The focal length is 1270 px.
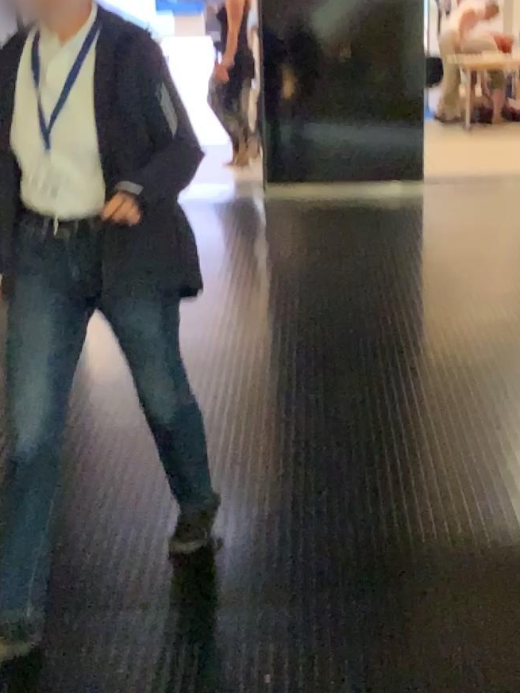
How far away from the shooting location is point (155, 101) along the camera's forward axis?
2.81 m

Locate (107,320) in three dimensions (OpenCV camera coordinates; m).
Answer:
(-0.38, -0.06, 3.18)

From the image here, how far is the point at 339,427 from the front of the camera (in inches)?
171

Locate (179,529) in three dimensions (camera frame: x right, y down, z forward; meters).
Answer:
(-0.22, 0.50, 3.51)

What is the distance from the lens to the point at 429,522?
3.66 meters

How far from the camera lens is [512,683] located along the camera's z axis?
284cm

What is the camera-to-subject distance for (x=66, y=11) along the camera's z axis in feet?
9.69

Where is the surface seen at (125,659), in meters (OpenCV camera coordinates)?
(-0.32, 0.75, 3.03)

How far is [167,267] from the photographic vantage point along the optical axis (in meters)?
2.99

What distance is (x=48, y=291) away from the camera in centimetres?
311

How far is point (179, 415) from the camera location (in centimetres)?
333

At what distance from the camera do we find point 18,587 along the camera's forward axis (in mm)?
2967
